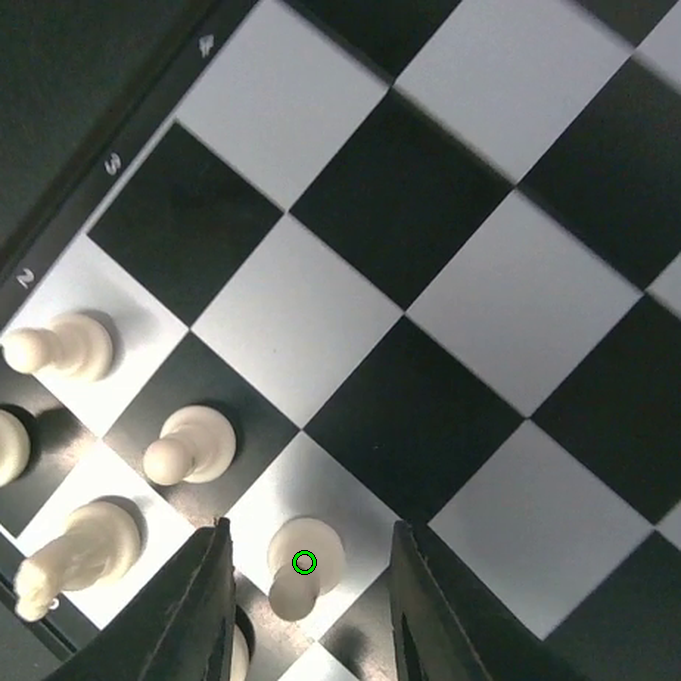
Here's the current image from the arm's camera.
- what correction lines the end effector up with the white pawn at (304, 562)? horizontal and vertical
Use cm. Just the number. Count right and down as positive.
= +0, +1
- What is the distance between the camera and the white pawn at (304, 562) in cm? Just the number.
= 11
